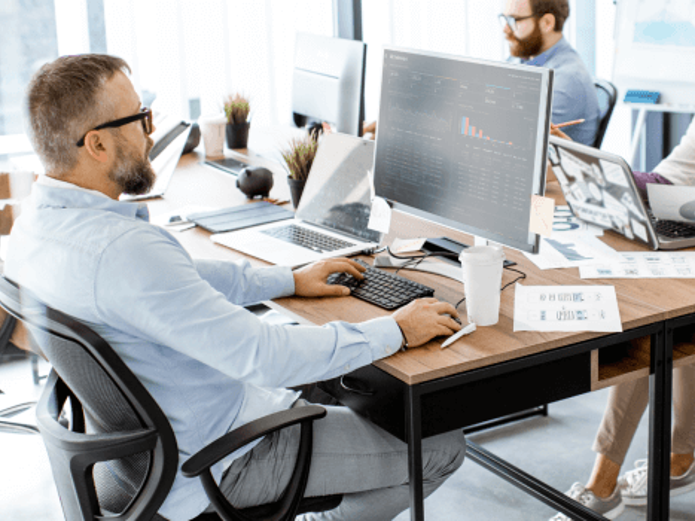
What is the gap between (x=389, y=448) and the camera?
1.71m

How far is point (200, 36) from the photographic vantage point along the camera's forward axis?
146 inches

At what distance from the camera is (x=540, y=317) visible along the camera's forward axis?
1.71m

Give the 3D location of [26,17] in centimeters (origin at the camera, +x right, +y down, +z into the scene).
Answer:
(-120, -90, 331)

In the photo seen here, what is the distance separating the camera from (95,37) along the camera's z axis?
348cm

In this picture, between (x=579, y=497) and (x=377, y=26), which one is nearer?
(x=579, y=497)

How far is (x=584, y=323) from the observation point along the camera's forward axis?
1670 millimetres

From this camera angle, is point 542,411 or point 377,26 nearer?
point 542,411

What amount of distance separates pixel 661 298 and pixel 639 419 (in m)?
0.70

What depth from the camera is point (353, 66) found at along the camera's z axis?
297 centimetres

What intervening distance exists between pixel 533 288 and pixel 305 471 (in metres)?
0.62

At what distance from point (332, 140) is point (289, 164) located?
0.22 metres

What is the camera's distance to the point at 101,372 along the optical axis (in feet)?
4.40

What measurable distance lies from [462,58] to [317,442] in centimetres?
86

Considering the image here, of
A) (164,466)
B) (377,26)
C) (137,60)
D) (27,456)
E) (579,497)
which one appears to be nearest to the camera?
(164,466)

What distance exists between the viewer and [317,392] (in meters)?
1.98

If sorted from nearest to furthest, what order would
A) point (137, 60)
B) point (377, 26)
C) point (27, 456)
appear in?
point (27, 456) < point (137, 60) < point (377, 26)

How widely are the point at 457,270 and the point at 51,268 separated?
3.02 feet

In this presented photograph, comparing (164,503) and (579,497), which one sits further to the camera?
(579,497)

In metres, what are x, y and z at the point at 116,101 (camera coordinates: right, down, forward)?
(-0.39, -0.27, 1.51)

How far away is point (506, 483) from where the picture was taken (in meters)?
2.57

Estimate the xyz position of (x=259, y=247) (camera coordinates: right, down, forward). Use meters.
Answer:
(-0.22, -0.03, 2.23)

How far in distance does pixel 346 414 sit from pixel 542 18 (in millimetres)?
2225
